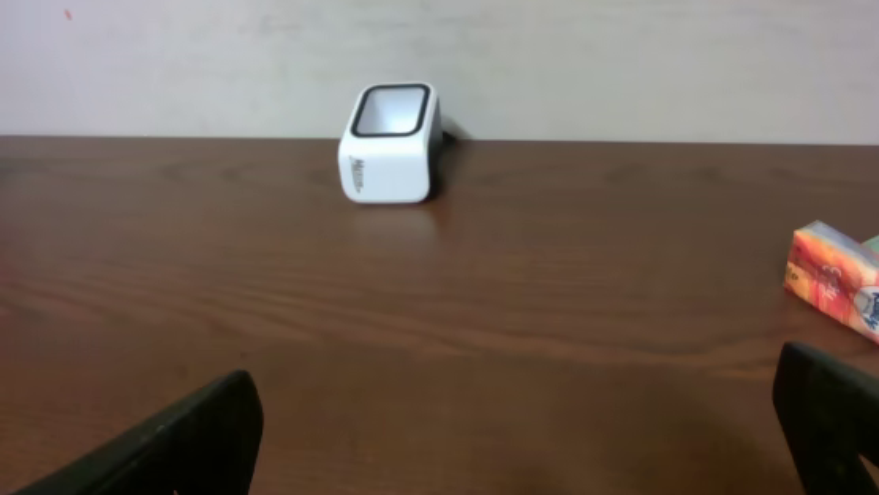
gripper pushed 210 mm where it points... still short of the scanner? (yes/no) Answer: Yes
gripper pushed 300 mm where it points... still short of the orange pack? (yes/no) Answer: No
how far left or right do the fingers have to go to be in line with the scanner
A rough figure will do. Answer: 102 mm left
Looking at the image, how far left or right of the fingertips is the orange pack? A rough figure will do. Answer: 213 mm right
